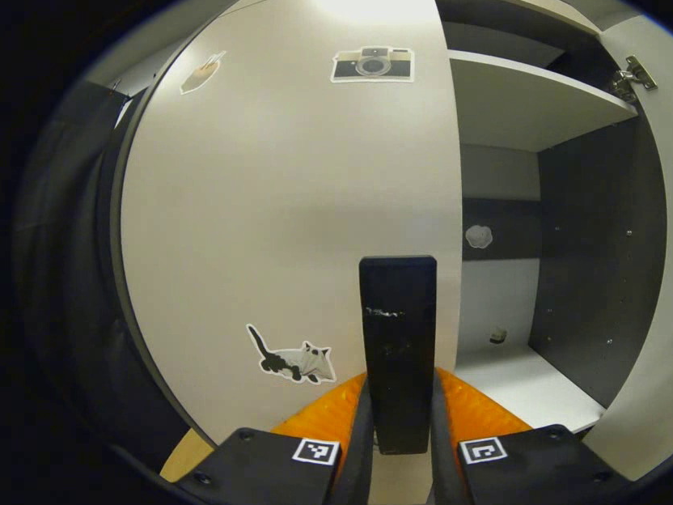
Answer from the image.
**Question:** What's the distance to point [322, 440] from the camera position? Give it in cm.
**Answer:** 7 centimetres

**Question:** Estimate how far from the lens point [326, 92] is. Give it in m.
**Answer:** 0.13 metres

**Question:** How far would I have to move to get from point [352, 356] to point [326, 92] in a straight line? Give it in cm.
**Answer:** 18 centimetres

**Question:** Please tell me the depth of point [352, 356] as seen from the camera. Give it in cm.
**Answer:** 14 centimetres

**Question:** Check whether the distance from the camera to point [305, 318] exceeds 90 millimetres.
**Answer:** Yes

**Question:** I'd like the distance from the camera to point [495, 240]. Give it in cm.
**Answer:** 41 centimetres

